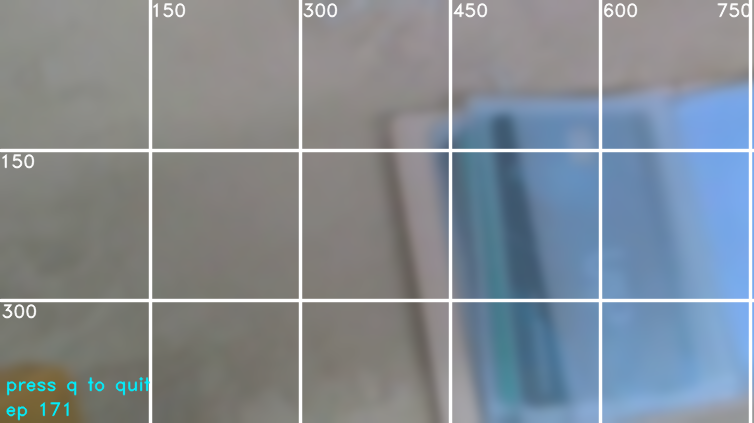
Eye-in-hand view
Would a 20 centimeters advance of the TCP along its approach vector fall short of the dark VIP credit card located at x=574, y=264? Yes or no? no
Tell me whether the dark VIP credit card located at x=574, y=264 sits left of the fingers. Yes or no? no
